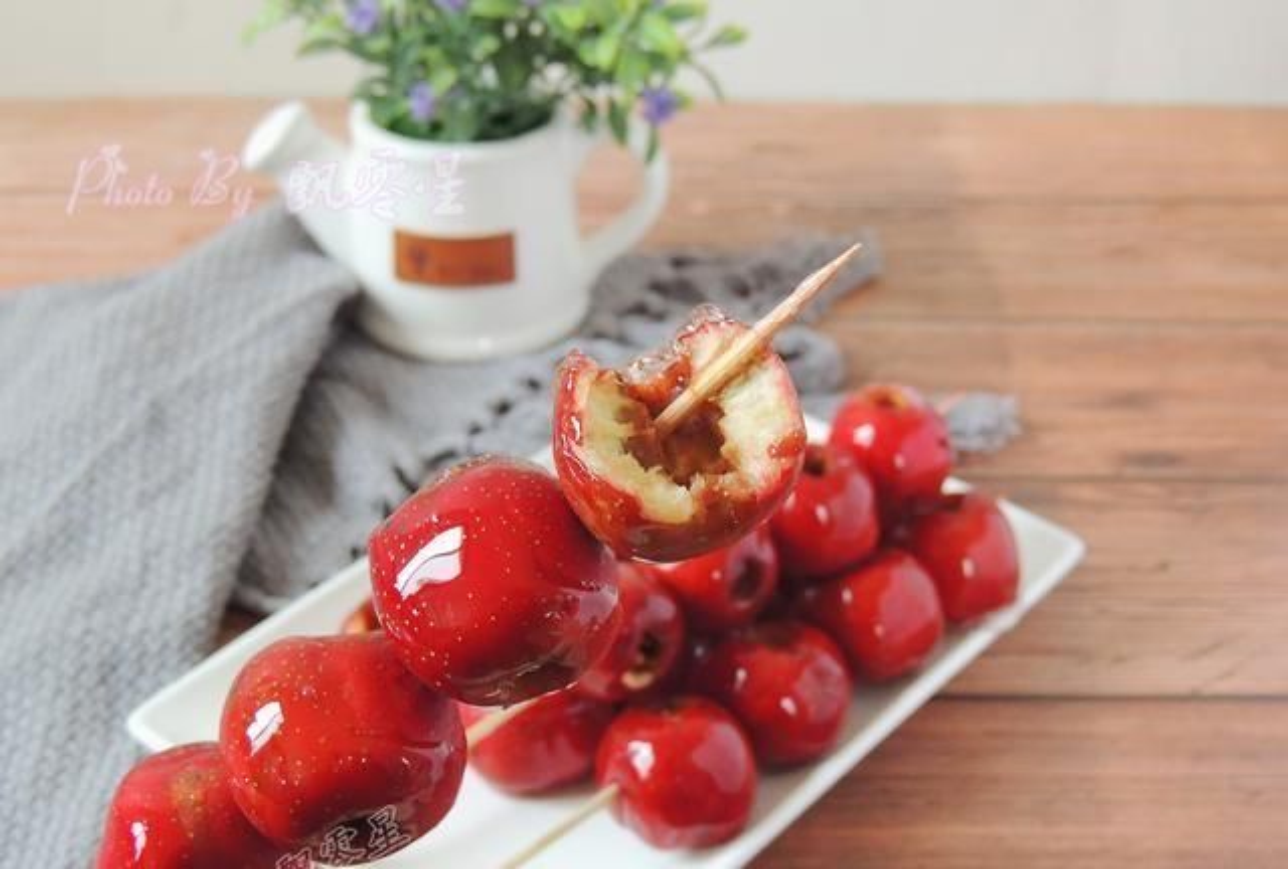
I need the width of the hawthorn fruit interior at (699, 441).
3 cm

